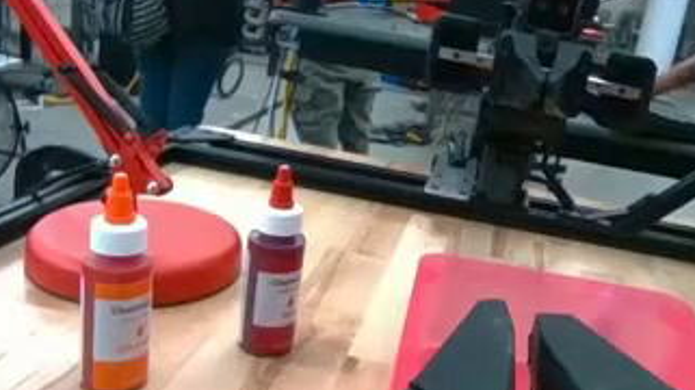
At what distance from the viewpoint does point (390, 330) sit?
50.2cm

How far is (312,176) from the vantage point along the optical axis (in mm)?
789

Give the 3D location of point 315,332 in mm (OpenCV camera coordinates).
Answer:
(-21, 94, 489)

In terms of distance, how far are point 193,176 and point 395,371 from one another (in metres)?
0.412

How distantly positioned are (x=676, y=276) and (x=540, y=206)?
0.535 feet

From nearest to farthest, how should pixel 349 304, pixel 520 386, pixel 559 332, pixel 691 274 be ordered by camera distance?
1. pixel 559 332
2. pixel 520 386
3. pixel 349 304
4. pixel 691 274

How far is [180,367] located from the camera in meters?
0.433

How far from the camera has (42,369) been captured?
422 mm

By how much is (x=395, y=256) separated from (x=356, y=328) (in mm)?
139

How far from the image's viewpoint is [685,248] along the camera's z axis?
71.7 cm

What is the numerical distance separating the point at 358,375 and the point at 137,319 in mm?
134

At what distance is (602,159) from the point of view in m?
1.039

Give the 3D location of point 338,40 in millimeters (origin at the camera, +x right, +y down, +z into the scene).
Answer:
(-9, -238, 1102)

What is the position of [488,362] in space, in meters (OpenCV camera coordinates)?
(0.016, 0.019, 0.079)

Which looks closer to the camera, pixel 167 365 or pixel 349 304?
pixel 167 365

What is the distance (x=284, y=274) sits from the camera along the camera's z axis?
1.451ft

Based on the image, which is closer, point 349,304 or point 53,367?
point 53,367

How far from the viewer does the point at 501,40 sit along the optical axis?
55.9cm

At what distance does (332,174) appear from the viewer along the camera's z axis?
792 millimetres

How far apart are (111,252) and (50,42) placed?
250mm

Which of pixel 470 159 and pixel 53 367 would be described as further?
pixel 470 159

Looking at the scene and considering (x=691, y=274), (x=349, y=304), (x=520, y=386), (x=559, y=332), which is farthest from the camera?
(x=691, y=274)

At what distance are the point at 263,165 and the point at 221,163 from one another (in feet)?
0.149
